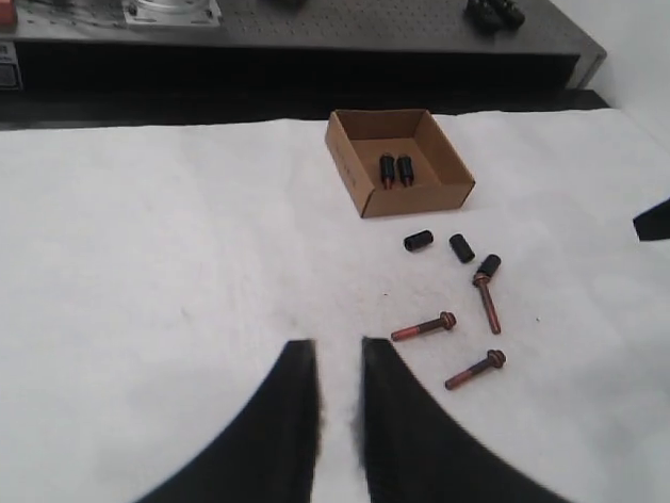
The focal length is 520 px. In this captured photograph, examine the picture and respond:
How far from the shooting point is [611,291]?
671 millimetres

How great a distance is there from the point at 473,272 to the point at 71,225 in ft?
1.49

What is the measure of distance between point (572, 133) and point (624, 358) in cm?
44.0

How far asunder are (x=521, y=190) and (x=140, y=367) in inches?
22.16

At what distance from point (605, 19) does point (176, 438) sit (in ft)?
3.37

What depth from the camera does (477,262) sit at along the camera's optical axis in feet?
2.13

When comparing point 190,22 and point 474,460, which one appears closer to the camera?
point 474,460

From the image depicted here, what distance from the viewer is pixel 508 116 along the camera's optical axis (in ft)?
2.90

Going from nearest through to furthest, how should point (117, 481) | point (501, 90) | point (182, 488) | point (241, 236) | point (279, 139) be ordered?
point (182, 488) → point (117, 481) → point (241, 236) → point (279, 139) → point (501, 90)

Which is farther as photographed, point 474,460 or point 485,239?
point 485,239

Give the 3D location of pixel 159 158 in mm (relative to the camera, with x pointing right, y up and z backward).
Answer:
(-216, 115, -644)

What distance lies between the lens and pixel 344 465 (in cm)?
46.2

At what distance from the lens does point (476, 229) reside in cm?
68.9

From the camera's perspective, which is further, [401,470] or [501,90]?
[501,90]

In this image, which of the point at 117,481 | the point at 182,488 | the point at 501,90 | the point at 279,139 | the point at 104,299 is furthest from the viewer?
the point at 501,90

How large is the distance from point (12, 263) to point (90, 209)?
0.311 ft

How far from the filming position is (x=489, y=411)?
524mm

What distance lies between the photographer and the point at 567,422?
537 mm

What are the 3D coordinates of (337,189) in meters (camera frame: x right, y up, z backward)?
(0.003, 0.081, -0.678)

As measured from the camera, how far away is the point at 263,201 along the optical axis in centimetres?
63.6

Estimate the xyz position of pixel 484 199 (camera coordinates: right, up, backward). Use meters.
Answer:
(0.207, 0.072, -0.731)

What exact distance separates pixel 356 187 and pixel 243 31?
0.31 m

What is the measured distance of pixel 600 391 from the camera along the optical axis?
570mm
